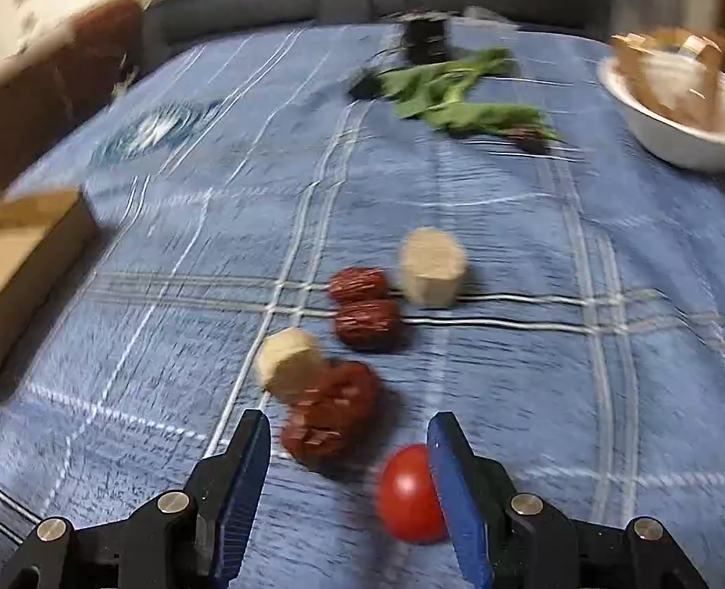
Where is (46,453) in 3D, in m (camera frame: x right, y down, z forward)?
(-0.155, 0.077, 0.156)

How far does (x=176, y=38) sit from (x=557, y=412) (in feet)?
5.513

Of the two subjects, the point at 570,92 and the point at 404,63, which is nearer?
the point at 570,92

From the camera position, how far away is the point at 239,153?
0.319 metres

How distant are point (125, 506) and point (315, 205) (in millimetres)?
192

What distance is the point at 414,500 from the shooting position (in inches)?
4.58

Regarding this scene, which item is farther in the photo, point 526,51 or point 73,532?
point 526,51

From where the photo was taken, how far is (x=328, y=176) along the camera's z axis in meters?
0.270

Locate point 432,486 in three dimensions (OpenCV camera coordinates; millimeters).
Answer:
(22, 58, 117)

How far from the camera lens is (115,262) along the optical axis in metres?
0.247

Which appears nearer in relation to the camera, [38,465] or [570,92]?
[38,465]

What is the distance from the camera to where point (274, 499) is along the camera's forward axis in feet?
0.461

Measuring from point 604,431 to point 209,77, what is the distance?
57.6 centimetres

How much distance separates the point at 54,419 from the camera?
0.555 ft

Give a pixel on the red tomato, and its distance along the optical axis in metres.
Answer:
(411, 494), 0.117 metres

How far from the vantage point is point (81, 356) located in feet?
0.645

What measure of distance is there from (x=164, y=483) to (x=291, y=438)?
6.2 cm

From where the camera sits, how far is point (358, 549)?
0.125m
